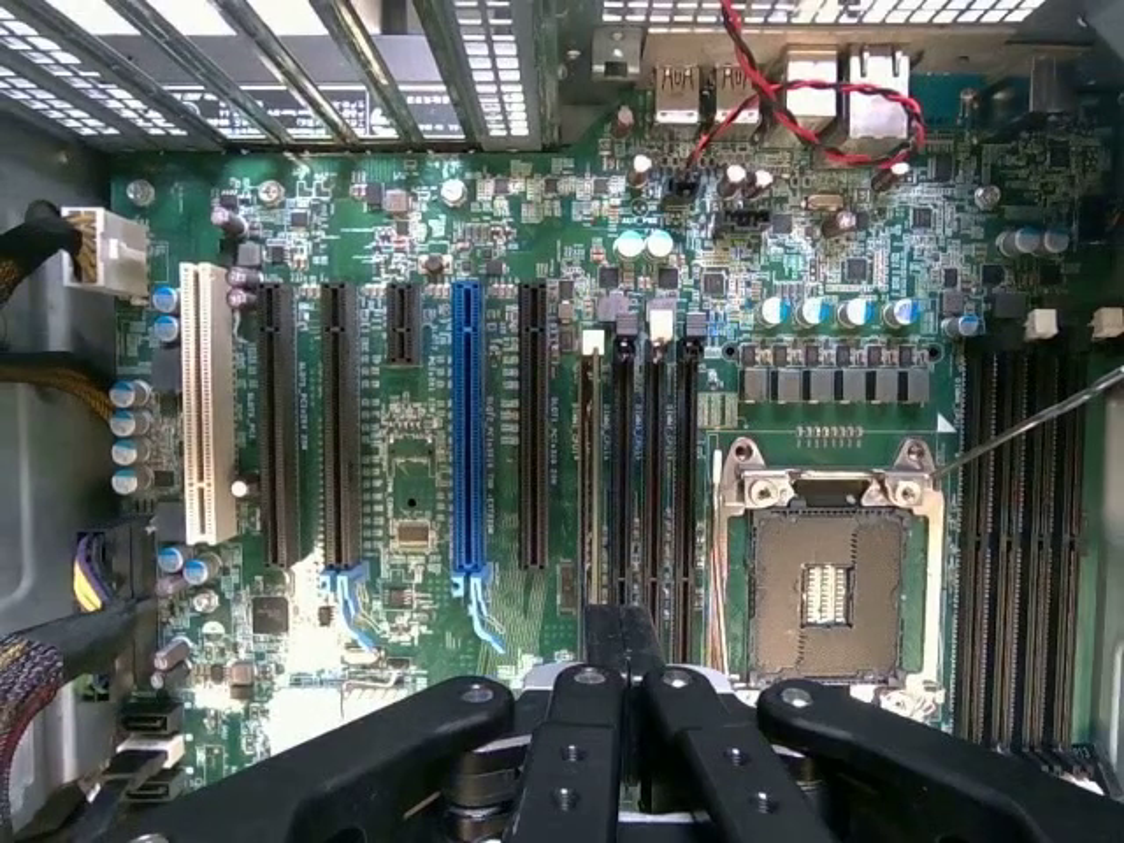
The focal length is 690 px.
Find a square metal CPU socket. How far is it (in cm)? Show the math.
Location: (826, 622)
Edges: (754, 592), (900, 596)
Span in the image = sqrt((900 - 754)^2 + (596 - 592)^2) = 146 px
Physical span ≈ 4.8 cm
Distance = focal length * physical span / span in the image = 690 * 4.8 / 146 = 22.7 cm
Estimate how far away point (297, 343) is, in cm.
21.9
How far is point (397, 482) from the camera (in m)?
0.222
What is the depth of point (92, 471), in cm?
21.4
